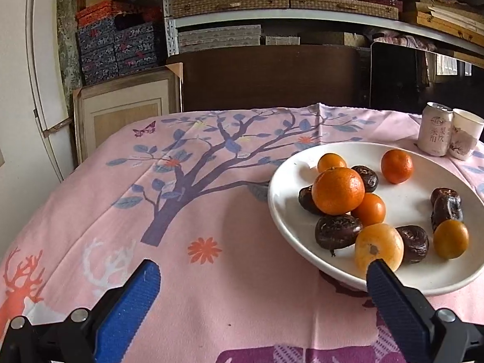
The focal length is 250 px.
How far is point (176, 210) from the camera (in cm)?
28.4
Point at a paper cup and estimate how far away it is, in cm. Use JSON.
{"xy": [468, 126], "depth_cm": 32.9}
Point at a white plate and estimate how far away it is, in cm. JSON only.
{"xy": [434, 274], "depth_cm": 18.0}
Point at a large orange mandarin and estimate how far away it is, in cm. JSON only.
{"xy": [338, 189], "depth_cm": 20.3}
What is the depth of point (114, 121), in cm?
107.7
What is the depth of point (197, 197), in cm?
30.2
